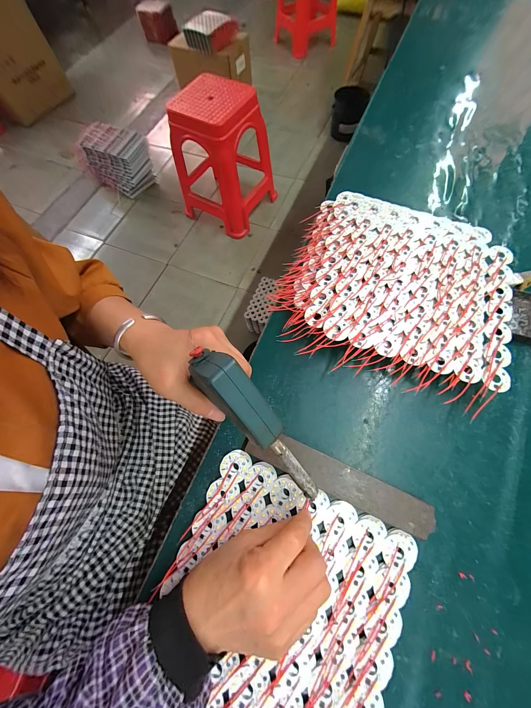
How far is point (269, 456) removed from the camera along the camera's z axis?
0.28 meters

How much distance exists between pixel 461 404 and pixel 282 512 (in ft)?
0.80

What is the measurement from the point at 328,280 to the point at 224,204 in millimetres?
1027

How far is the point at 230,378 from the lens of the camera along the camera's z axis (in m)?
0.19

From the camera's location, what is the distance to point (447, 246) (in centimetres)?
34.8

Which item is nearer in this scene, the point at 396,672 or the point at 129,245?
the point at 396,672

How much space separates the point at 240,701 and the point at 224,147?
49.12 inches

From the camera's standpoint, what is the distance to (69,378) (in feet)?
0.83

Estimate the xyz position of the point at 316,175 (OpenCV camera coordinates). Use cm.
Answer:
(26.1, -90.9, 128.6)

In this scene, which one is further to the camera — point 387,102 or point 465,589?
point 387,102

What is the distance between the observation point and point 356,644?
0.23 m

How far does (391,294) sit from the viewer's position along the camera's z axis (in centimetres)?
32.3

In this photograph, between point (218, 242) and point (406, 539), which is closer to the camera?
point (406, 539)

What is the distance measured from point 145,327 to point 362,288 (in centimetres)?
26.5

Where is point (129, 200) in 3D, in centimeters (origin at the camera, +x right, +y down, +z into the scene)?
(-70.4, -79.6, 131.0)

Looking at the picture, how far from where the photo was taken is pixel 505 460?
0.920 feet

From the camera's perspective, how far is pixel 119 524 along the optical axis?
33.5cm

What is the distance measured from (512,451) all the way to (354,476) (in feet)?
0.60

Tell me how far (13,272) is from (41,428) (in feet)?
0.45

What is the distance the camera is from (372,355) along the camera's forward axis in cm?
29.6

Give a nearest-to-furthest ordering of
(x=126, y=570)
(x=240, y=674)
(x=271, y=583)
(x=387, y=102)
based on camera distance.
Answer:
(x=271, y=583) < (x=240, y=674) < (x=126, y=570) < (x=387, y=102)

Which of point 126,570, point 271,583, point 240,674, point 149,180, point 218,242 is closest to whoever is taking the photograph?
point 271,583

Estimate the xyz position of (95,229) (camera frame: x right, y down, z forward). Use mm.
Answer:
(-870, -636, 1297)
